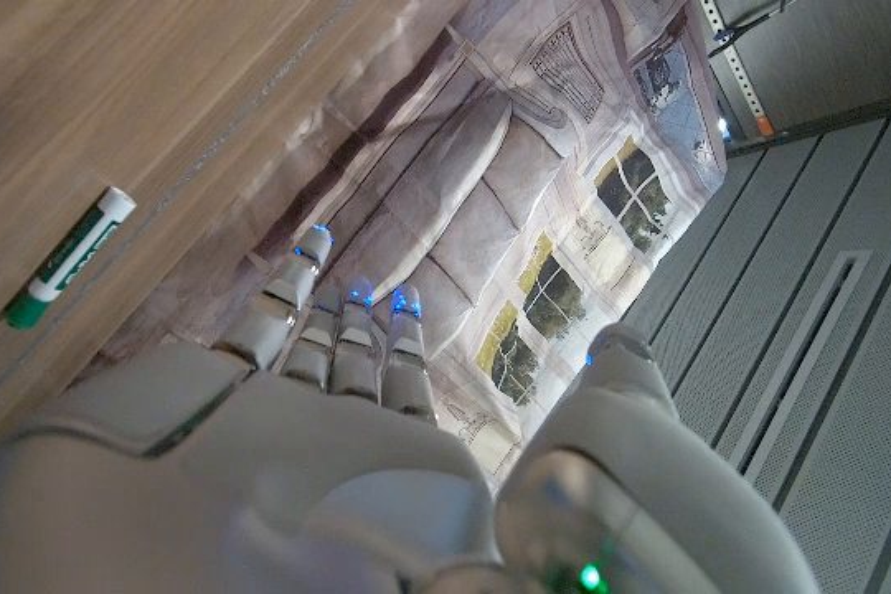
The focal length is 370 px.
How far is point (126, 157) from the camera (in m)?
0.258
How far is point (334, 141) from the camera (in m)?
0.666
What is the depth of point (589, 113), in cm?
85.1
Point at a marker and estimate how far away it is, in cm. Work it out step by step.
Location: (70, 256)
Opposite edges: (11, 326), (124, 193)
Span in pixels = sqrt((124 - 11)**2 + (326 - 193)**2) = 175 px
True span ~ 12.1 cm
Distance from the camera = focal length * true span / span in pixels = 370 * 12.1 / 175 = 25.6 cm
